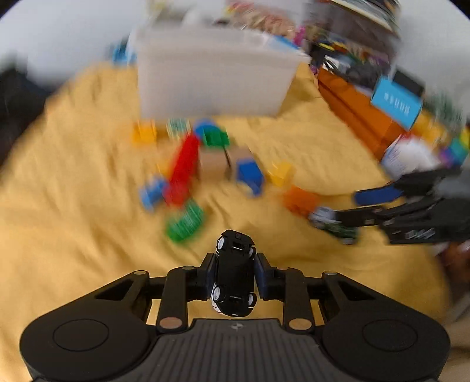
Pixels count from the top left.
[request] If x were measured rightward from the left edge, which of the blue card at [404, 106] and the image centre would have the higher x, the object or the centre?
[reply] the object
[request] If you sort the blue hollow block at [152, 192] and the blue card at [404, 106] by negative x ascending, which is at index 0, the blue hollow block at [152, 192] or the blue card at [404, 106]?
[reply] the blue card
[request] If the yellow cloth at [75, 227] were dragged vertically to the bottom of the photo, would the bottom-left quarter contain it?
[reply] yes
